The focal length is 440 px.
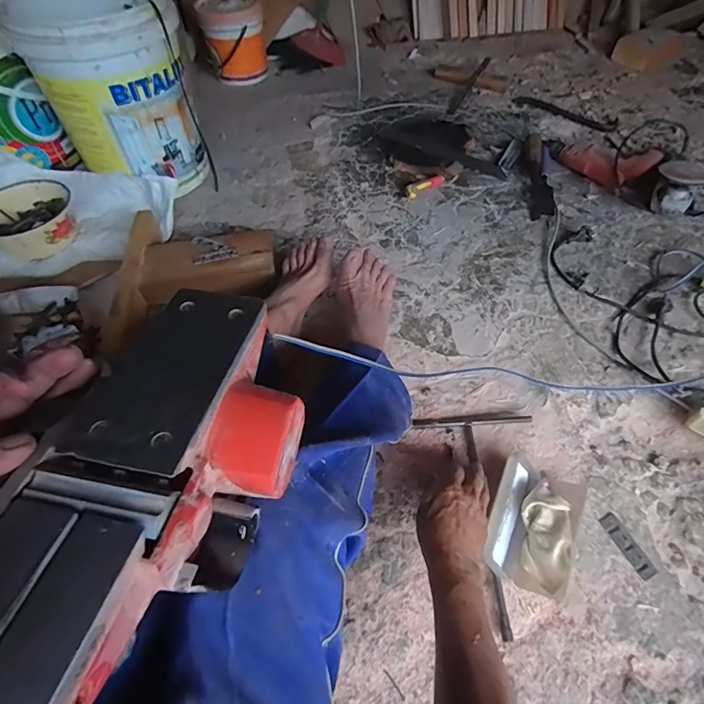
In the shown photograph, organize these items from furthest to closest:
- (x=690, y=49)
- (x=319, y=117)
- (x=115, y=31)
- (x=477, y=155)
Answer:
1. (x=690, y=49)
2. (x=319, y=117)
3. (x=477, y=155)
4. (x=115, y=31)

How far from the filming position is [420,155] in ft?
3.576

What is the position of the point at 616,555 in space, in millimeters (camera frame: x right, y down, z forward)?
(350, 269, 569)

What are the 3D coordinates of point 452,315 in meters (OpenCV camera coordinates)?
(0.187, -0.069, 0.802)

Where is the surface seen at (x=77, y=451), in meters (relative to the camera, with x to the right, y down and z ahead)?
(-0.162, 0.058, 0.263)

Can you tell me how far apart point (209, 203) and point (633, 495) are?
101.1 centimetres

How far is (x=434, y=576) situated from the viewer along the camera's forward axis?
17.82 inches

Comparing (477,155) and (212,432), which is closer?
(212,432)

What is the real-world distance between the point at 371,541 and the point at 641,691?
34.2 cm

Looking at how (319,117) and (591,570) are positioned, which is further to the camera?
(319,117)

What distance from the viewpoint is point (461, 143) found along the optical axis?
1.121 metres

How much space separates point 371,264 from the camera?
2.357 ft

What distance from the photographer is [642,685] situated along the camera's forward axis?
1.603ft

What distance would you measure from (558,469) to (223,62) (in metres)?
1.446

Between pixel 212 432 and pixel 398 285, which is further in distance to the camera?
pixel 398 285

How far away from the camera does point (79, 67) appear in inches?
30.80

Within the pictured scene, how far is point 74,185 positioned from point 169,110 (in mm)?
269

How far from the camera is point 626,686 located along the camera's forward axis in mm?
490

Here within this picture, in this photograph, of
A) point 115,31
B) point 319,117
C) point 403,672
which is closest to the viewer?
point 403,672

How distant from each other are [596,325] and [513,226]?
0.976ft

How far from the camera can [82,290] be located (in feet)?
2.751

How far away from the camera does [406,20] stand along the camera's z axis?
156.7cm

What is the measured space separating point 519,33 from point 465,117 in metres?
0.659
